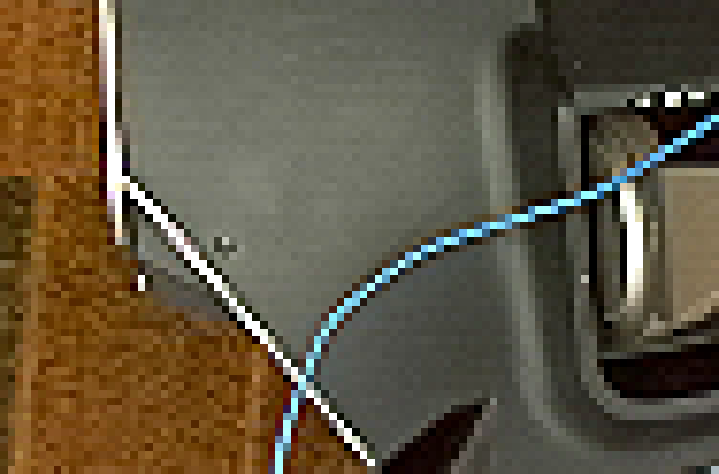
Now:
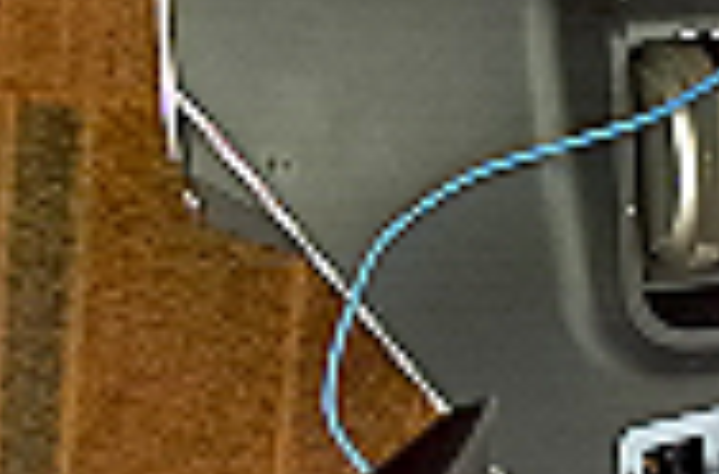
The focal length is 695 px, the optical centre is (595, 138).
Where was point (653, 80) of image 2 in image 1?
[603, 153]
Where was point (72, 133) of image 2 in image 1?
[26, 205]
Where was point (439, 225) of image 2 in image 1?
[393, 301]
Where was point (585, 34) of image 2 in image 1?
[538, 106]
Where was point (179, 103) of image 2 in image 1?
[126, 187]
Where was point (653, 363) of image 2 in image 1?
[612, 436]
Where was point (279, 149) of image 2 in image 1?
[226, 231]
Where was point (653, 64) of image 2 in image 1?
[603, 138]
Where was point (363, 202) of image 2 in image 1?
[313, 281]
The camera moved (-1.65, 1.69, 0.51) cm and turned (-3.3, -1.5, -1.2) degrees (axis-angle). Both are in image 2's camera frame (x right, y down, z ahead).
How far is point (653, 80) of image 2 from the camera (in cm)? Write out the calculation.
Same point in image 1: (603, 153)
Lens distortion: small
With the camera's turn undone = (603, 153) rotated by (3.3, 1.5, 1.2) degrees = (621, 113)
Parallax in y = 113 - 80 = 33 px
Pixels from centre = 113 - 138 = -25 px
Depth = (focal length · move down - pixels from centre · move ahead) / parallax = (695 · 1.69 - (-25) · 0.51) / 33 = (1174.55 - (-12.75)) / 33 = 1187.3 / 33 = 36.0 cm
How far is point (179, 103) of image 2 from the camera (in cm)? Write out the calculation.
Same point in image 1: (126, 187)
Lens distortion: small
With the camera's turn undone = (126, 187) rotated by (3.3, 1.5, 1.2) degrees = (152, 137)
Parallax in y = 137 - 103 = 34 px
Pixels from centre = 137 - 138 = -1 px
Depth = (focal length · move down - pixels from centre · move ahead) / parallax = (695 · 1.69 - (-1) · 0.51) / 34 = (1174.55 - (-0.51)) / 34 = 1175.06 / 34 = 34.6 cm
